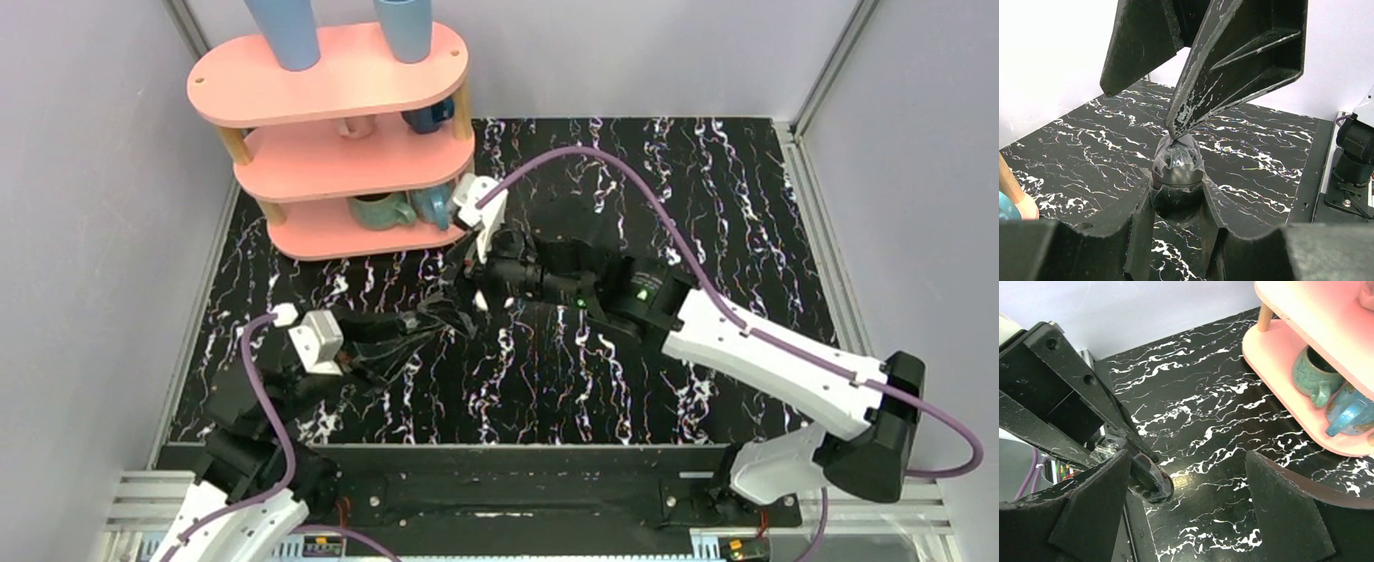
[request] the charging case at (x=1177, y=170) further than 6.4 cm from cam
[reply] yep
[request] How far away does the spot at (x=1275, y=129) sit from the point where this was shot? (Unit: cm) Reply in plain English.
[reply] 70.5 cm.
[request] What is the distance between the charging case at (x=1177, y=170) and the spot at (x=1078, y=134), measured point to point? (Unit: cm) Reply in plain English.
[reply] I get 66.4 cm.
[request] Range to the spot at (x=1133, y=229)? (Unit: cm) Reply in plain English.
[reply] About 6.9 cm.
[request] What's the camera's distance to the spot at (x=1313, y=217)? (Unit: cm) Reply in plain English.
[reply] Depth: 46.7 cm.
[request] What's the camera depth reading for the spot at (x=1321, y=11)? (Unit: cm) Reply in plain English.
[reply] Depth: 66.5 cm.
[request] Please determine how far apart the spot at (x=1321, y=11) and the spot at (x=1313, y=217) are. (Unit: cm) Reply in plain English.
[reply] Somewhere around 52.9 cm.
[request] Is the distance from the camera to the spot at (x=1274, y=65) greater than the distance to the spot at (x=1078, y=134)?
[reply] nope
